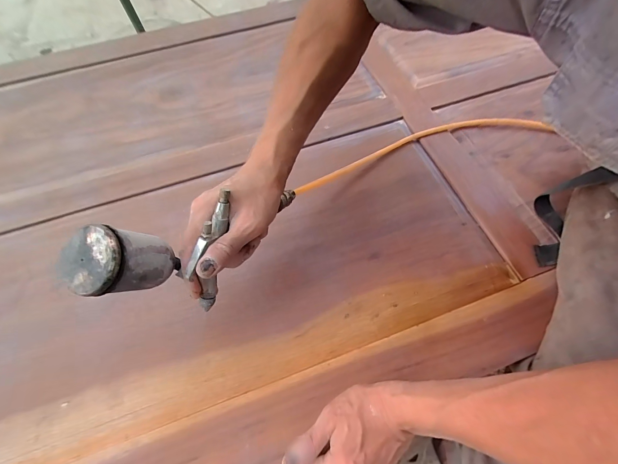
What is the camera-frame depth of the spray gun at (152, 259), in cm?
29.6
